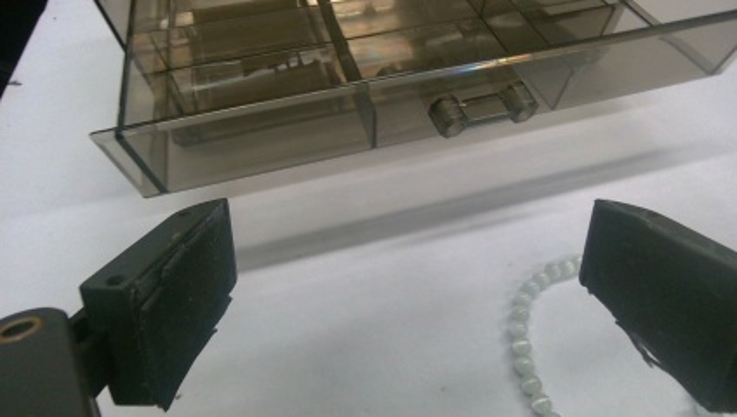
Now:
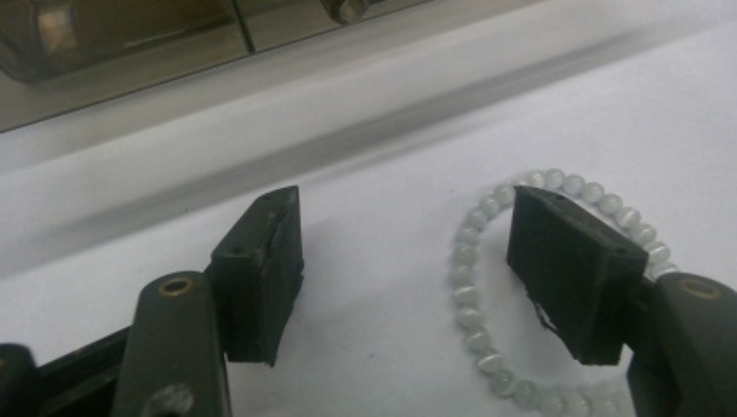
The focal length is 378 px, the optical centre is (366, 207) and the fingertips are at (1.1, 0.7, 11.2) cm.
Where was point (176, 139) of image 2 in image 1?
[292, 200]
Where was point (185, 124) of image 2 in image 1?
[299, 189]
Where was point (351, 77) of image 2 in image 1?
[432, 165]
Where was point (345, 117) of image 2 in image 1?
[425, 196]
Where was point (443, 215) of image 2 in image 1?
[502, 282]
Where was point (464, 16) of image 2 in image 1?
[523, 125]
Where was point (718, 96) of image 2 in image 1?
[736, 210]
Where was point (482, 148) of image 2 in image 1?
[535, 232]
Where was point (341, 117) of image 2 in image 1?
[422, 196]
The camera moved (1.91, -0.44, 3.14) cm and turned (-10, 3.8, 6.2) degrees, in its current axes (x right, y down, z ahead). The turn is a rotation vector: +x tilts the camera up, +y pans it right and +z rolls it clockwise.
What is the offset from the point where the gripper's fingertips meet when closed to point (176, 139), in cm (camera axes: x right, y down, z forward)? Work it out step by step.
In image 1: (292, 200)
Lens distortion: small
With the camera's turn undone = (292, 200) rotated by (10, -3.8, -6.2) degrees = (260, 142)
Disparity in x = 260 − 176 = 84 px
Pixels from centre = 260 − 366 = -106 px
Depth = (focal length × move right − pixels from centre × move ahead) / disparity = (378 × 1.91 − (-106) × 3.14) / 84 = (721.98 − (-332.84)) / 84 = 1054.82 / 84 = 12.6 cm
Right of the camera = (x − centre x) × depth / focal length = (176 − 366) × 12.6 / 378 = -6.3 cm
Down from the camera = (y − centre y) × depth / focal length = (139 − 207) × 12.6 / 378 = -2.3 cm
Offset = (right, down, depth) − fingertips = (-6.3, -2.3, 12.6) − (1.1, 0.7, 11.2) = (-7.4, -3.0, 1.4) cm
Between the fingers? no
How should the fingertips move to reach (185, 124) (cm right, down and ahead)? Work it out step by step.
In image 1: (299, 189)
Lens distortion: small
With the camera's turn undone = (299, 189) rotated by (10, -3.8, -6.2) degrees = (266, 130)
Disparity in x = 266 − 185 = 81 px
Pixels from centre = 266 − 366 = -100 px
Depth = (focal length × move right − pixels from centre × move ahead) / disparity = (378 × 1.91 − (-100) × 3.14) / 81 = (721.98 − (-314)) / 81 = 1035.98 / 81 = 12.8 cm
Right of the camera = (x − centre x) × depth / focal length = (185 − 366) × 12.8 / 378 = -6.1 cm
Down from the camera = (y − centre y) × depth / focal length = (124 − 207) × 12.8 / 378 = -2.8 cm
Offset = (right, down, depth) − fingertips = (-6.1, -2.8, 12.8) − (1.1, 0.7, 11.2) = (-7.2, -3.5, 1.6) cm
Between the fingers? no
